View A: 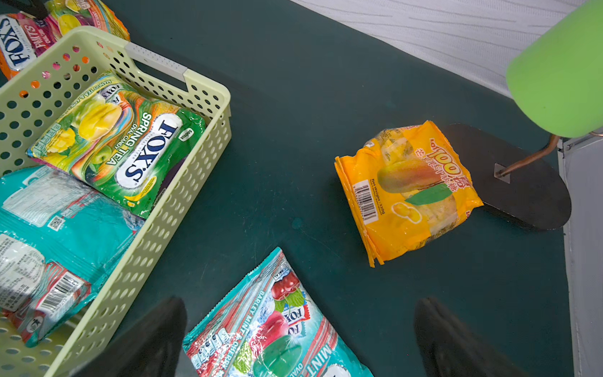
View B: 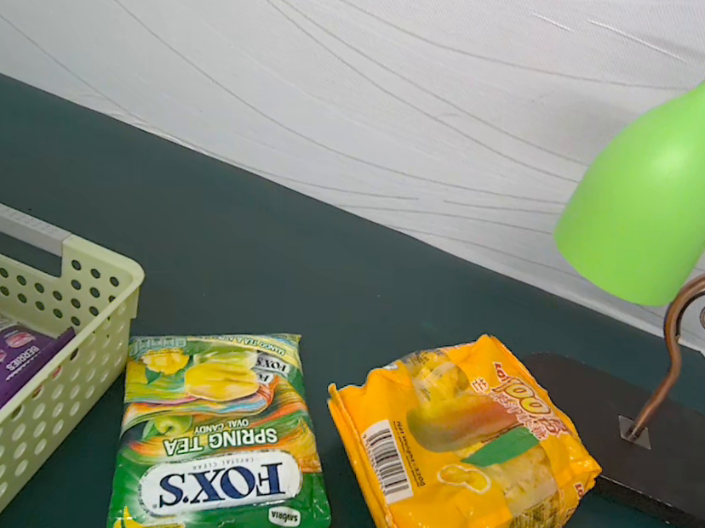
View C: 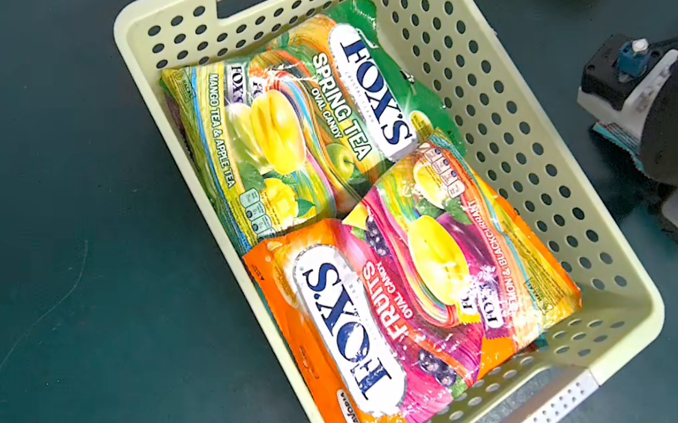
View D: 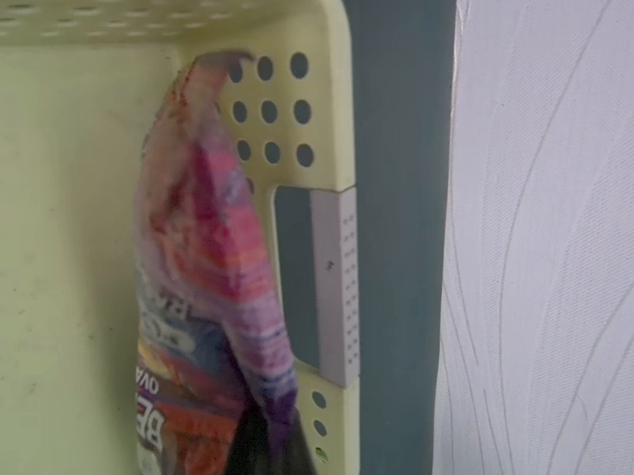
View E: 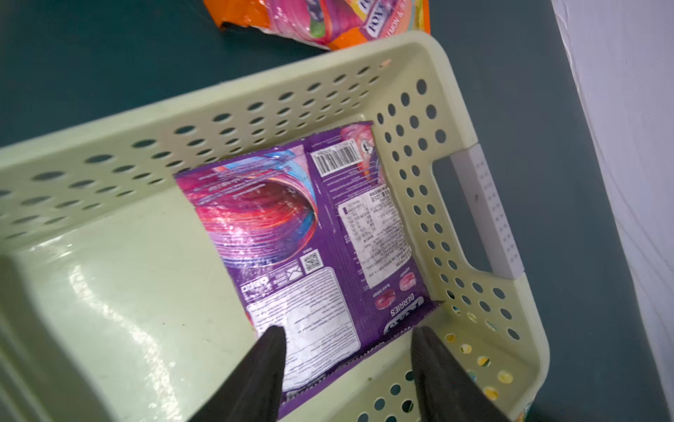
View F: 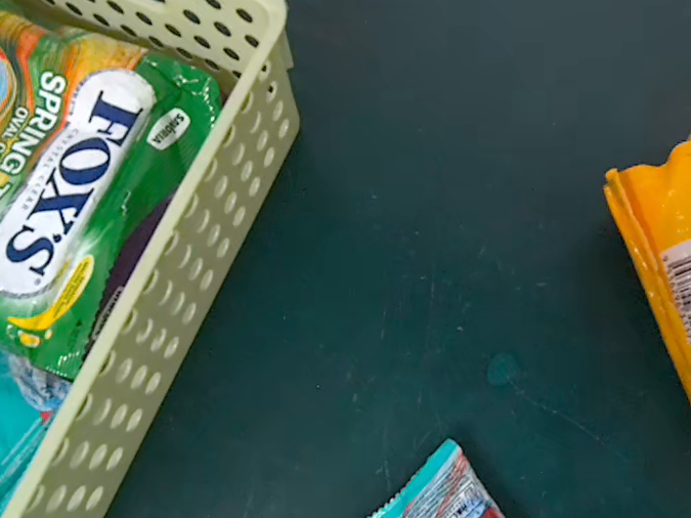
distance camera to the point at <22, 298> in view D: 0.136m
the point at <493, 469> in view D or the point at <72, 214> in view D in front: the point at <72, 214> in view D
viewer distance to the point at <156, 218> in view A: 0.231m
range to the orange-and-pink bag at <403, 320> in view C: 0.272m
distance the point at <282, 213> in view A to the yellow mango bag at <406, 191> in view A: 0.163m
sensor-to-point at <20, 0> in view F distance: 0.386m
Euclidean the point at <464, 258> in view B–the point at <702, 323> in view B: 0.278m
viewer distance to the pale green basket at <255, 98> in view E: 0.103m
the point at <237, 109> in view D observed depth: 0.156m
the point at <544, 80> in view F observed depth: 0.362m
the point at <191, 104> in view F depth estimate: 0.326m
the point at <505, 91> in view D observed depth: 0.404m
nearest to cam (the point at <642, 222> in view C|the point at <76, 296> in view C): the point at <76, 296> in view C
